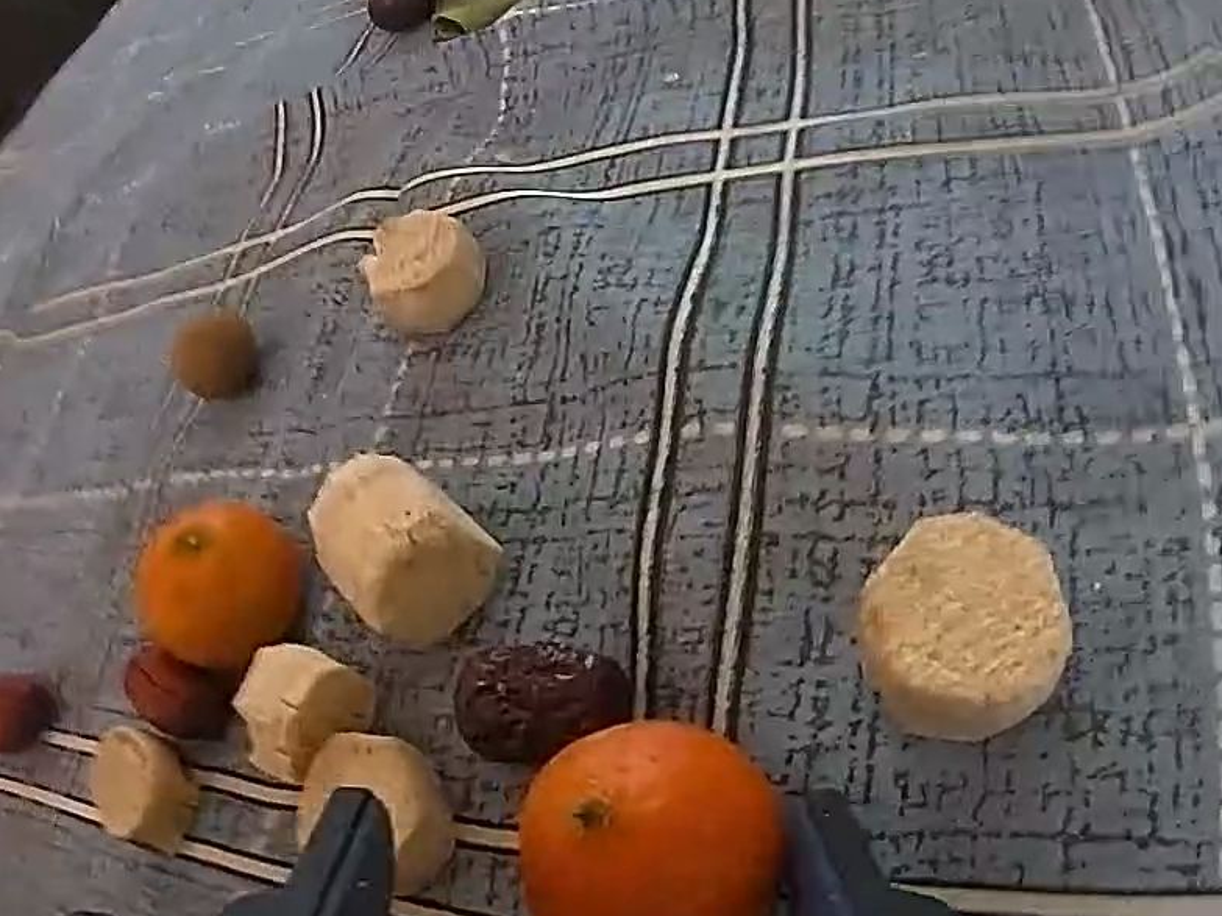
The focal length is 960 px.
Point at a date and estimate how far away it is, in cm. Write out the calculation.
Location: (540, 701)
Endpoints: (453, 709), (632, 700)
Size in the image = √((632 − 453)² + (709 − 700)²) = 179 px
Physical size ≈ 2.6 cm
Distance = focal length × physical size ÷ size in the image = 960 × 2.6 ÷ 179 = 13.9 cm
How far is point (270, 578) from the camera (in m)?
0.174
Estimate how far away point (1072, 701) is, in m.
0.117
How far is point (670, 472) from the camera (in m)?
0.161
